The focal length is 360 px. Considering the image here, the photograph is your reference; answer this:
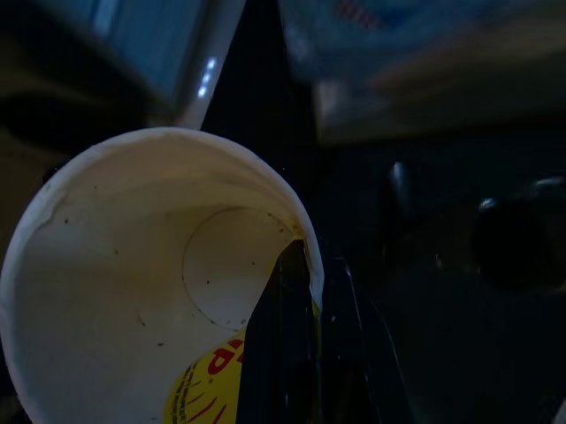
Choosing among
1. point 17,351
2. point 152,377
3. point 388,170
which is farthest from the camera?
point 388,170

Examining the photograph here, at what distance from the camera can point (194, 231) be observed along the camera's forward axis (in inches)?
5.69

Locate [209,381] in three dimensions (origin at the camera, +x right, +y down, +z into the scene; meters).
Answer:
(-0.023, 0.050, 0.104)

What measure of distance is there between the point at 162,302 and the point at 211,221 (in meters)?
0.037

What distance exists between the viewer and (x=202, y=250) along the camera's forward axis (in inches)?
5.79

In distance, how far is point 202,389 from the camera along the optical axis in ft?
0.335

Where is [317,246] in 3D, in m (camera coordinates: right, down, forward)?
(0.007, 0.008, 0.080)

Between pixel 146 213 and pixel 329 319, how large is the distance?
0.257ft

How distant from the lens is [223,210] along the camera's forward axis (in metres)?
0.140

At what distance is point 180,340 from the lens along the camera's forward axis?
13.5 cm

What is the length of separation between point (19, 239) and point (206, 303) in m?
0.080

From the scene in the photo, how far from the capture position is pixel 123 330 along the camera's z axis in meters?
0.120

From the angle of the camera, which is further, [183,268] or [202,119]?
[202,119]

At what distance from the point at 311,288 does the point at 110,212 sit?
0.219 ft

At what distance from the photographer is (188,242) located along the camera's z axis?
0.478 feet

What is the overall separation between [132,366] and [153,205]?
0.052m

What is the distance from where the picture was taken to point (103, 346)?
10.9 cm

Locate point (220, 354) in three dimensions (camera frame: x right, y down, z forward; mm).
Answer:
(-21, 45, 113)

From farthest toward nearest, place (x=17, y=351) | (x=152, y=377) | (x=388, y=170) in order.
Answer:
(x=388, y=170) → (x=152, y=377) → (x=17, y=351)

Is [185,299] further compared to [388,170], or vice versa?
[388,170]

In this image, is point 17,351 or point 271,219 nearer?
point 17,351

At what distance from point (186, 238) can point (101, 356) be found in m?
0.052

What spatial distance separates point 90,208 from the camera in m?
0.096
